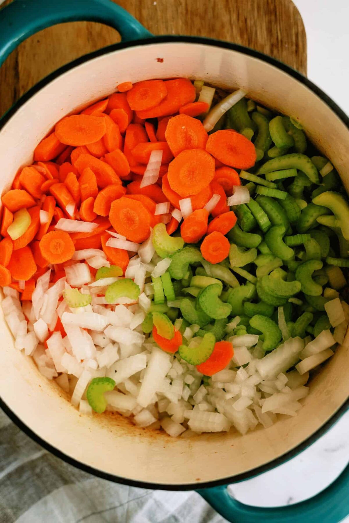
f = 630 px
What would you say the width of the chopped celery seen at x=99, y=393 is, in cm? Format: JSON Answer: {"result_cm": 1.5}
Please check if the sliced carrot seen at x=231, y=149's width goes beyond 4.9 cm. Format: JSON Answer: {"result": false}
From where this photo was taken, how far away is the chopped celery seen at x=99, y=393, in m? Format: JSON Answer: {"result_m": 0.401}
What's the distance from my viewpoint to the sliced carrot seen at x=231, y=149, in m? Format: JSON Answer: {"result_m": 0.409}
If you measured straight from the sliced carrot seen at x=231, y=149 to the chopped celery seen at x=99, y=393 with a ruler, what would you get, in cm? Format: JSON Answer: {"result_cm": 17.9}
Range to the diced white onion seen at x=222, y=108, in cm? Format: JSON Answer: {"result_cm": 40.9}
